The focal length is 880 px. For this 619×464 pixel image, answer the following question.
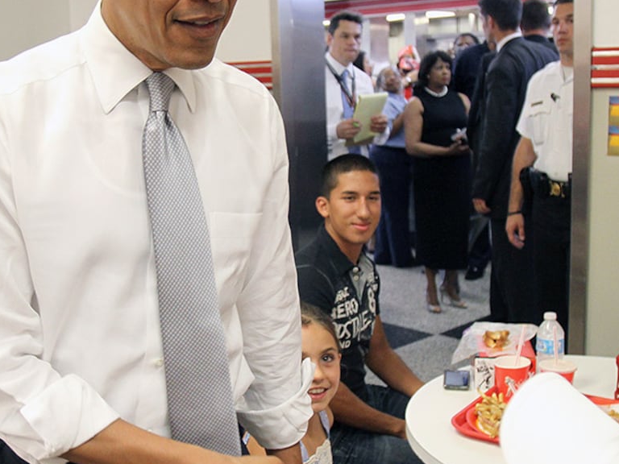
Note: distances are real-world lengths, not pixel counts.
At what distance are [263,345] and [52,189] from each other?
1.58 ft

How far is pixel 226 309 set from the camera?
137 cm

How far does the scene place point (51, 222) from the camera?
1.18m

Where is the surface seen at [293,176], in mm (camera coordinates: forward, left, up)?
(4644, 85, 292)

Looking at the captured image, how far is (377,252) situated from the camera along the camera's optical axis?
7.06 meters

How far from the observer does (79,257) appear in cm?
119

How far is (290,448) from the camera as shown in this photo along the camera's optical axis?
1543 millimetres

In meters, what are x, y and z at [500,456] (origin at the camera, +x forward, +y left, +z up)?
(2.11, -0.44, -0.52)

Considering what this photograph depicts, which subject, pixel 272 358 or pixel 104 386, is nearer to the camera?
pixel 104 386

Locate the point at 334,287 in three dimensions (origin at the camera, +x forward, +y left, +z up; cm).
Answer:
(279, -8, -17)

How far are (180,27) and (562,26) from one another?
3.27 m

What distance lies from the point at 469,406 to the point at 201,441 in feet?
3.91

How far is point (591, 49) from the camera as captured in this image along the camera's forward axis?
3331 millimetres

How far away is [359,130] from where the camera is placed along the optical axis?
570cm

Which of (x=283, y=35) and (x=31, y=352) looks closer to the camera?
(x=31, y=352)

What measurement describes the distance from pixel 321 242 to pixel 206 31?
5.62ft

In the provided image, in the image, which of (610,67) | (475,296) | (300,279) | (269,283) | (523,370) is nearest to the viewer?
(269,283)

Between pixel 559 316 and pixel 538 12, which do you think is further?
pixel 538 12

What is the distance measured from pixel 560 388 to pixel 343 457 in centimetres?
164

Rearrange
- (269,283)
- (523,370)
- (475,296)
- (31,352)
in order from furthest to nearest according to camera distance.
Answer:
(475,296) → (523,370) → (269,283) → (31,352)

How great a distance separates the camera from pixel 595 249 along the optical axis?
11.4ft

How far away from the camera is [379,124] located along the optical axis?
6044mm

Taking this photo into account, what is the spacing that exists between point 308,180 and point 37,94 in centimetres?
359
